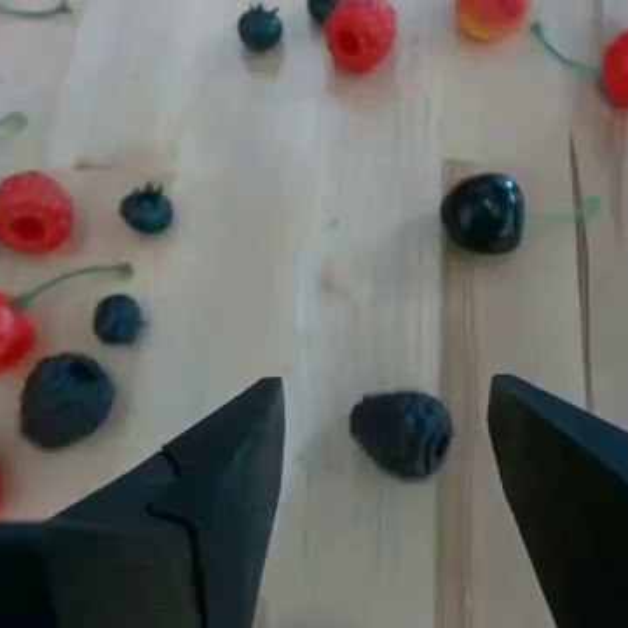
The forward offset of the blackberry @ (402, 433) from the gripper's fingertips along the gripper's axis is 2.9 centimeters.
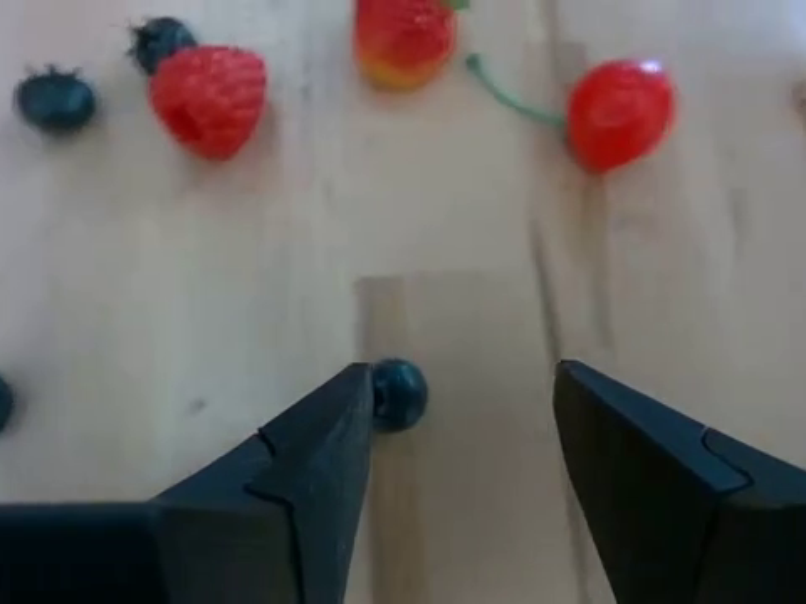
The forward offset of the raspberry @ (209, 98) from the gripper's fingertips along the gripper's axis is 2.6 centimeters.
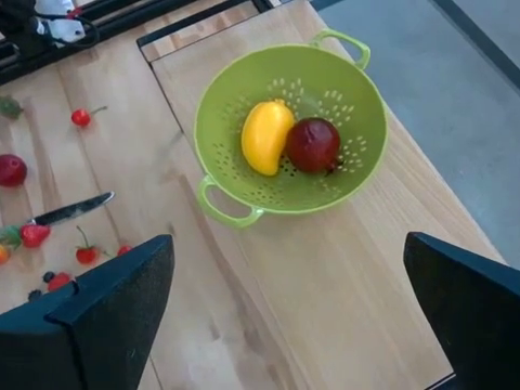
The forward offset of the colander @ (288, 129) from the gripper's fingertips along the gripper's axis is 21.5 centimeters.
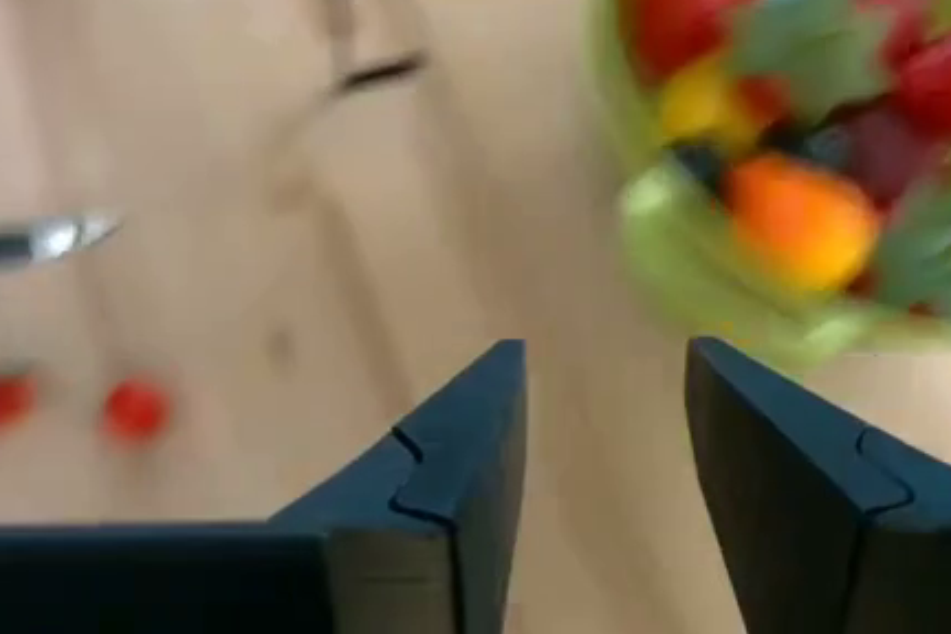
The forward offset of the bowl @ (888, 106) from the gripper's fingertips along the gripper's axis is 9.4 centimeters.
